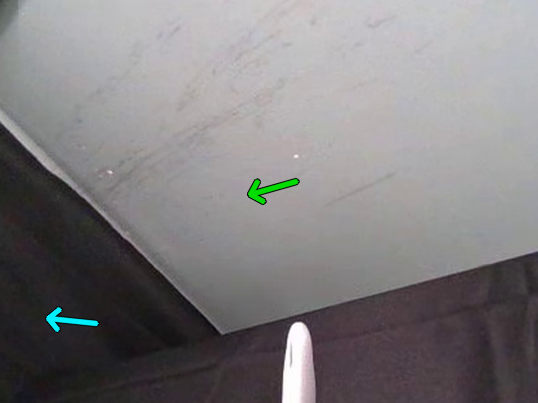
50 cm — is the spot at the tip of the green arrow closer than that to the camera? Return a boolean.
False

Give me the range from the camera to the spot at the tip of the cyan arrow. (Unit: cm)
92.2

